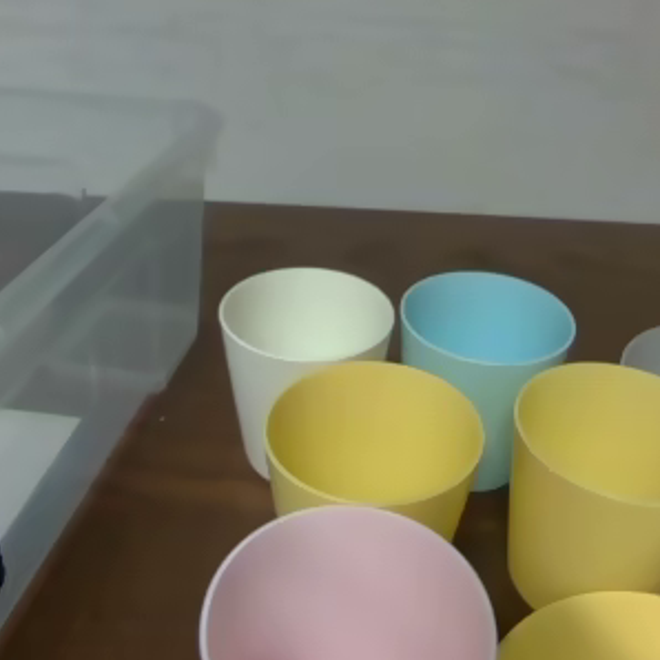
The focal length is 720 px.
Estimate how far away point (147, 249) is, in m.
0.319
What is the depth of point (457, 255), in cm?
54.7
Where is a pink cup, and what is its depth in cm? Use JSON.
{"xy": [348, 614], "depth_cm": 23.0}
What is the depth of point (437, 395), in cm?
27.2
